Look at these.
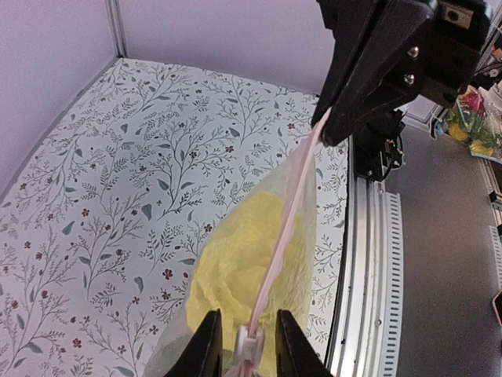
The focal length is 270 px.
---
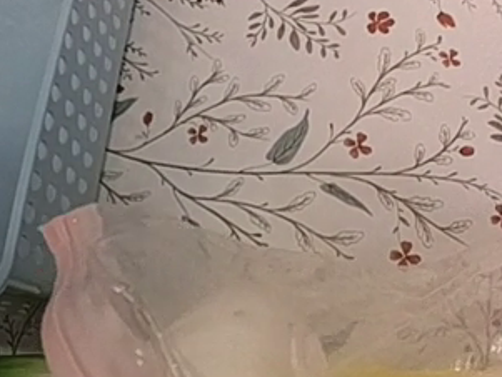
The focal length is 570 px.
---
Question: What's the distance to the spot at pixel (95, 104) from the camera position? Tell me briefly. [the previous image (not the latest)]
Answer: Depth: 590 mm.

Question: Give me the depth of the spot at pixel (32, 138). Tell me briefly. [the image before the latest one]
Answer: 501 mm or so.

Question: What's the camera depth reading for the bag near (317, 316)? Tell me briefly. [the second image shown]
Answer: 258 mm, roughly.

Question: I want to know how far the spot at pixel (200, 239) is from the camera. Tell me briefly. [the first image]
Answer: Close to 437 mm.

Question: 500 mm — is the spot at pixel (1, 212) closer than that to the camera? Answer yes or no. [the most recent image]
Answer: Yes.

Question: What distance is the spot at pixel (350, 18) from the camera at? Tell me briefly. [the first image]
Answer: Its depth is about 104 mm.

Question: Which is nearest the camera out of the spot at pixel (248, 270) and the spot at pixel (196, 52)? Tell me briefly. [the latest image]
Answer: Going with the spot at pixel (248, 270).

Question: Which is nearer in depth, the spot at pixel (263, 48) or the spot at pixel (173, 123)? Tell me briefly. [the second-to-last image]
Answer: That would be the spot at pixel (173, 123).

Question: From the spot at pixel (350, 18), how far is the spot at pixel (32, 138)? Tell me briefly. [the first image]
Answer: Roughly 701 mm in a straight line.

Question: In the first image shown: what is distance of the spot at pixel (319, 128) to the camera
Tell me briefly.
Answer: Roughly 114 mm from the viewpoint.

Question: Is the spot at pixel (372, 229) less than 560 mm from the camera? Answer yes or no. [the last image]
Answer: Yes.

